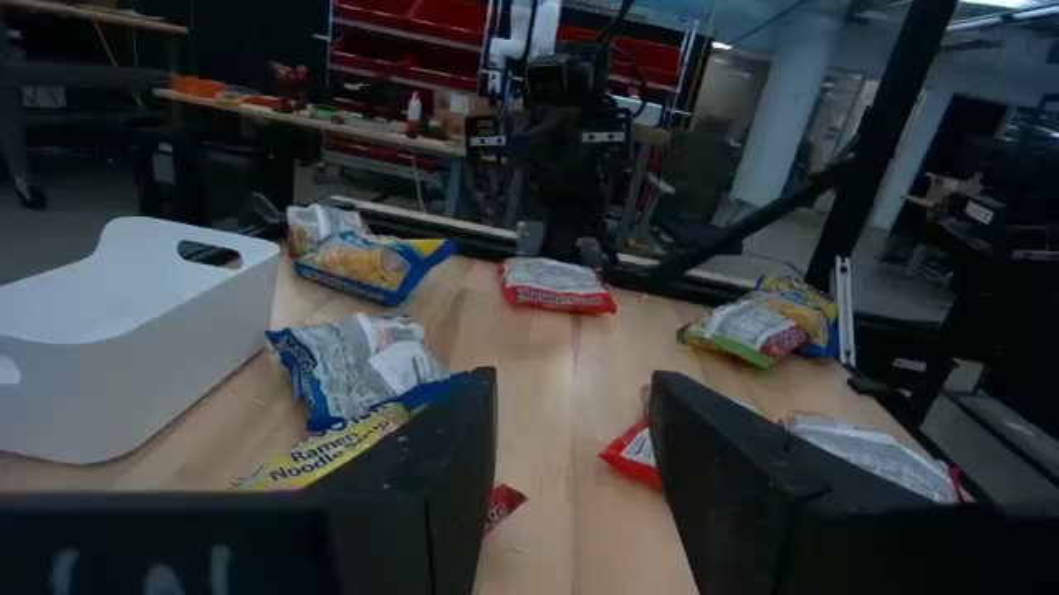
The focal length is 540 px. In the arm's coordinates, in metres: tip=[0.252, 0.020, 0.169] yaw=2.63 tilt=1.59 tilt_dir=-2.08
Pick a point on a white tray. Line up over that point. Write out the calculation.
White tray: pixel (119, 374)
Where the gripper would land: below the picture
Gap right in the picture ≈ -0.217 m
Gap up in the picture ≈ 0.162 m
Picture right, in the arm's axes = (cos(yaw), sin(yaw)) = (cos(2.63), sin(2.63)) = (-0.872, 0.490)
Picture up, in the arm's axes = (-sin(yaw), cos(yaw)) = (-0.490, -0.872)
Move = gap right · picture right + gap up · picture up = -0.217 · (-0.872, 0.490) + 0.162 · (-0.490, -0.872) = (0.110, -0.248) m
Goal = tip + move = (0.252, 0.020) + (0.110, -0.248) = (0.362, -0.228) m
Distance to move = √(0.110² + (-0.248)²) = 0.271 m
Lined up already (within 0.02 m)? 0.271 ≥ 0.02, so no
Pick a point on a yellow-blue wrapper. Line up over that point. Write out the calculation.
Yellow-blue wrapper: pixel (333, 447)
Where the gripper would land: below the picture
Gap right in the picture ≈ -0.095 m
Gap up in the picture ≈ 0.149 m
Picture right, in the arm's axes = (cos(yaw), sin(yaw)) = (cos(2.63), sin(2.63)) = (-0.872, 0.490)
Picture up, in the arm's axes = (-sin(yaw), cos(yaw)) = (-0.490, -0.872)
Move = gap right · picture right + gap up · picture up = -0.095 · (-0.872, 0.490) + 0.149 · (-0.490, -0.872) = (0.010, -0.176) m
Goal = tip + move = (0.252, 0.020) + (0.010, -0.176) = (0.262, -0.156) m
Distance to move = √(0.010² + (-0.176)²) = 0.176 m
Lined up already (within 0.02 m)? 0.176 ≥ 0.02, so no
